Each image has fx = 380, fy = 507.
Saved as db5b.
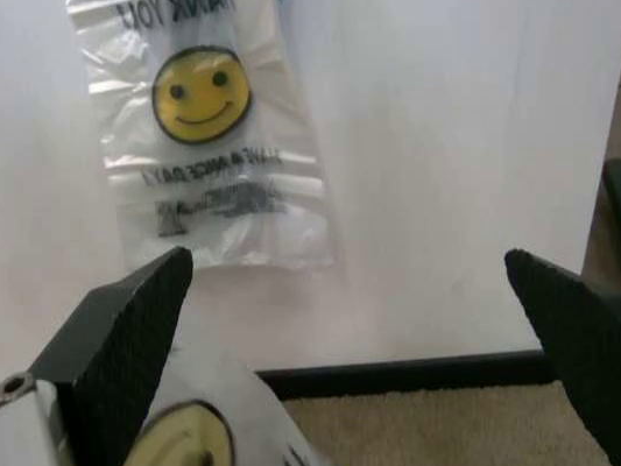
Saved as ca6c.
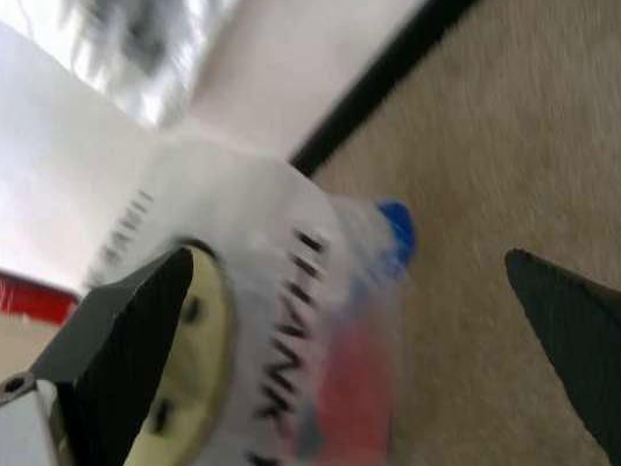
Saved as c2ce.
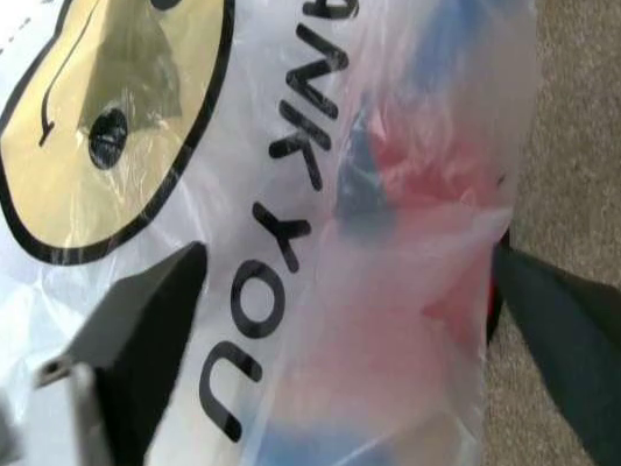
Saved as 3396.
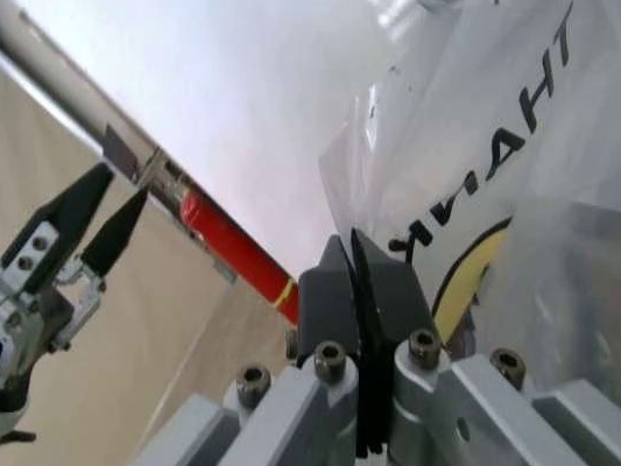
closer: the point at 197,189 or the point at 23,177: the point at 197,189
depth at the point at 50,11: 31 in
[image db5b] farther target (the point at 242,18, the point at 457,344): the point at 457,344
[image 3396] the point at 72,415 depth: 73 in
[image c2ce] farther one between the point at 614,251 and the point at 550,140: the point at 550,140
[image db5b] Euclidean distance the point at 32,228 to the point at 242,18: 17 in
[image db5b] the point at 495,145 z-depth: 20 in
